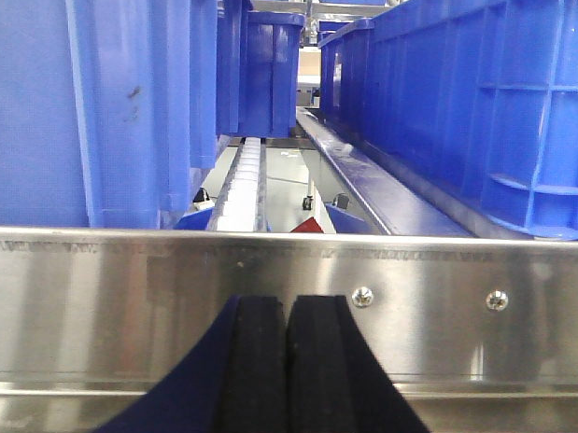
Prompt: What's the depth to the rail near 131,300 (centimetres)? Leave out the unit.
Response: 19.9

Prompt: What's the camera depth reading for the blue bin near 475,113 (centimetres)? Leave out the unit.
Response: 29.7

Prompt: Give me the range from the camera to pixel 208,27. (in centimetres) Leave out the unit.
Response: 30.7

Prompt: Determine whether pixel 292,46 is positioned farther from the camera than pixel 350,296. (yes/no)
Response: Yes

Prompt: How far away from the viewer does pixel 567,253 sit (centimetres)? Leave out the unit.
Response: 21.7

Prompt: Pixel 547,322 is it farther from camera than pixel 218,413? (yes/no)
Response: Yes

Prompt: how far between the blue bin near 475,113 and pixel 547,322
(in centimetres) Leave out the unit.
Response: 13.9

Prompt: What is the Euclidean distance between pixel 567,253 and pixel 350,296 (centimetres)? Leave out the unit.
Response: 10.3

